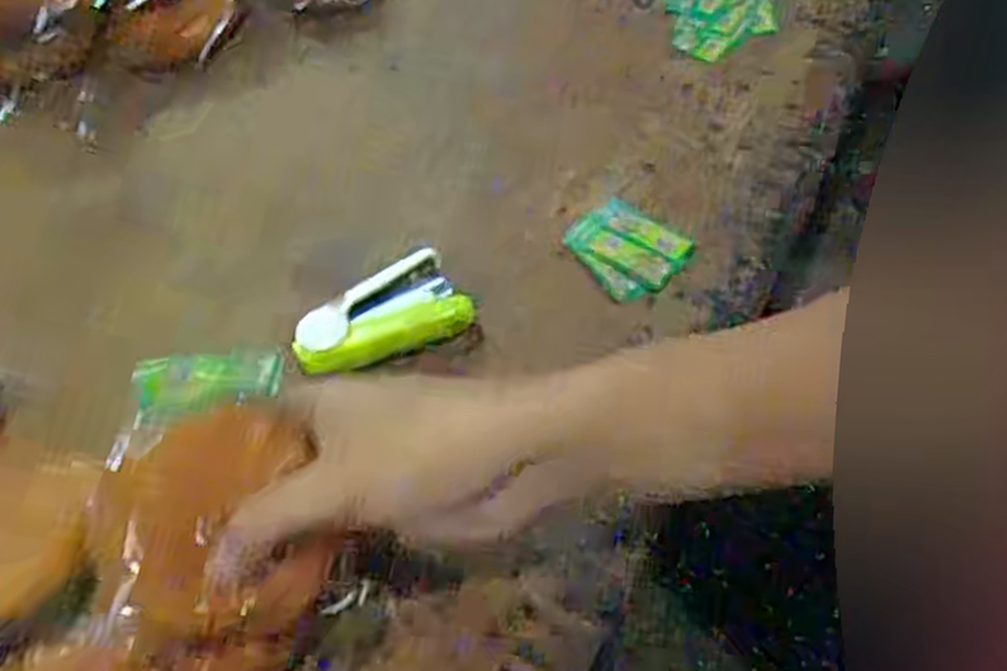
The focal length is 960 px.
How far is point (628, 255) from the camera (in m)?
0.52
